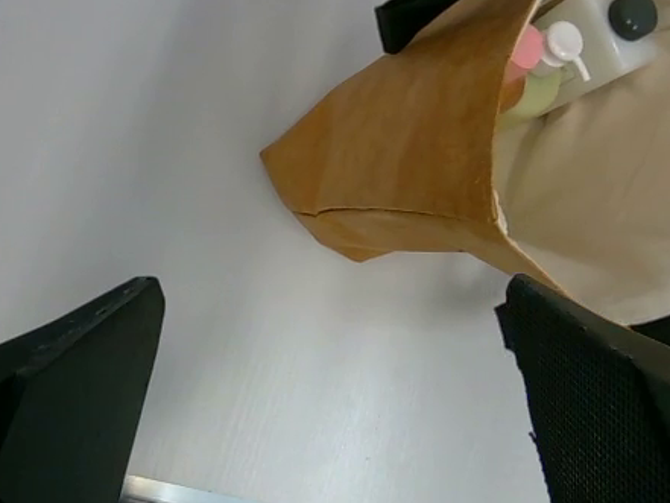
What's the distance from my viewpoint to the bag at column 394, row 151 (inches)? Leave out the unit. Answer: 13.1
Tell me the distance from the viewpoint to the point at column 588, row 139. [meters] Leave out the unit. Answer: 0.516
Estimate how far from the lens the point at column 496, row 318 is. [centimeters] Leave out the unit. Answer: 57.1
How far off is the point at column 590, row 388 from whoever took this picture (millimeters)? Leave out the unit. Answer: 103
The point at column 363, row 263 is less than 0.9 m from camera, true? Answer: Yes.
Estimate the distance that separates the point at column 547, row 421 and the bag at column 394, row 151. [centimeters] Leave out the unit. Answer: 22.7
